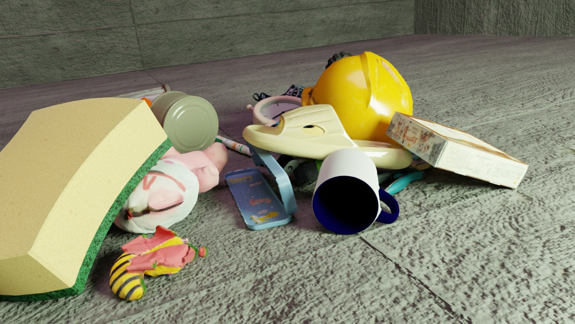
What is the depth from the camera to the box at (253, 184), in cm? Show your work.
Edge pixels: (248, 142), (285, 224)
Actual size parallel to the image plane: about 13.3 cm
Apparent size = sqrt((285 - 248)^2 + (224 - 142)^2) = 90 px
Focal length: about 410 px
Depth = focal length * actual size / apparent size = 410 * 13.3 / 90 = 60.6 cm
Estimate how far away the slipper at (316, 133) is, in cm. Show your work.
Edge pixels: (242, 131), (411, 155)
Actual size parallel to the image plane: about 25.4 cm
Apparent size = sqrt((411 - 242)^2 + (155 - 131)^2) = 171 px
Depth = focal length * actual size / apparent size = 410 * 25.4 / 171 = 60.9 cm
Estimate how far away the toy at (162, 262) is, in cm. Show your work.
Edge pixels: (110, 288), (187, 239)
Actual size parallel to the image plane: about 9.9 cm
Apparent size = sqrt((187 - 110)^2 + (288 - 239)^2) = 91 px
Depth = focal length * actual size / apparent size = 410 * 9.9 / 91 = 44.6 cm
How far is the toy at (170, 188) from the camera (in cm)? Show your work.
Edge pixels: (216, 142), (130, 232)
Actual size parallel to the image plane: about 17.8 cm
Apparent size = sqrt((216 - 130)^2 + (232 - 142)^2) = 124 px
Depth = focal length * actual size / apparent size = 410 * 17.8 / 124 = 58.9 cm
